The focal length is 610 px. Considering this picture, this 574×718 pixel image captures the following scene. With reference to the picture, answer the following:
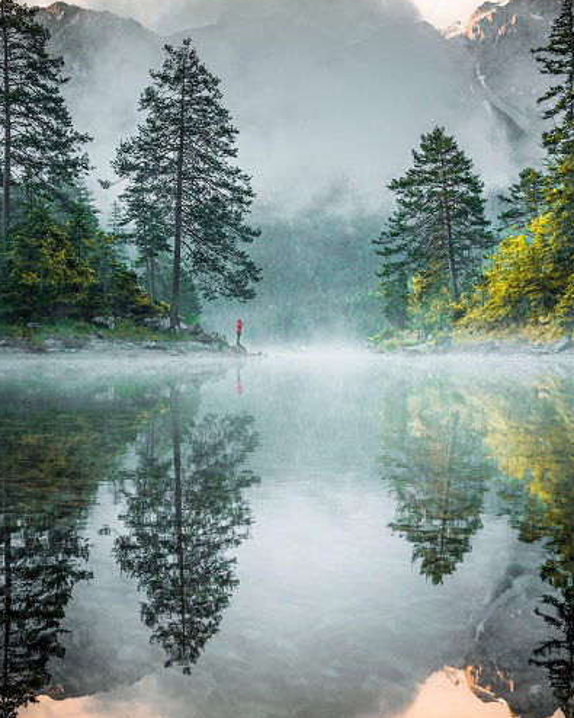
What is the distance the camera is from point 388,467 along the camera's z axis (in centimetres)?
663

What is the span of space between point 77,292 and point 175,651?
111 feet

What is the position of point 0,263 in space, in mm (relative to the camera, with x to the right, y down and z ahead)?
(-14502, -4870, 32034)

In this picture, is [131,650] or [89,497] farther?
[89,497]

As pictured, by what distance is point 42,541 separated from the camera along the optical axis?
4.22 metres

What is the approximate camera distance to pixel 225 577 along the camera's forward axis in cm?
348

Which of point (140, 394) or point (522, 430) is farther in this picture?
point (140, 394)

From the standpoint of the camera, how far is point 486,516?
4.61 metres

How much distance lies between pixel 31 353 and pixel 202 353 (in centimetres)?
1036

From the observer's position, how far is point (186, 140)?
1575 inches

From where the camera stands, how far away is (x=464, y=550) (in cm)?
387

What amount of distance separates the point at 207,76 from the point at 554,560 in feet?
140

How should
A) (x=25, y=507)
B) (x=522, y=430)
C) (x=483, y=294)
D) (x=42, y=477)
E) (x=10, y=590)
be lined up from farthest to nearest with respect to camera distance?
(x=483, y=294)
(x=522, y=430)
(x=42, y=477)
(x=25, y=507)
(x=10, y=590)

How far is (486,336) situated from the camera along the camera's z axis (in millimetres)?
42813

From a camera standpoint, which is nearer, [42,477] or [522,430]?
[42,477]

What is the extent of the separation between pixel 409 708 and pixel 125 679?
3.69 feet

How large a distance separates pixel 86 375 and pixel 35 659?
21779mm

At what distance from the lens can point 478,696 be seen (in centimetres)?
228

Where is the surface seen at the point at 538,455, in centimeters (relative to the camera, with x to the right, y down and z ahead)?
(296, 114, 695)

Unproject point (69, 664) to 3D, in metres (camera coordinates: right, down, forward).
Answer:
(-0.90, 1.27, 2.63)

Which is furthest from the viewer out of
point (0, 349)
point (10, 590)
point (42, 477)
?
point (0, 349)

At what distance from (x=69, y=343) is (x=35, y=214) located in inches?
290

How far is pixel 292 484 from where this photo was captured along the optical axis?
5850 millimetres
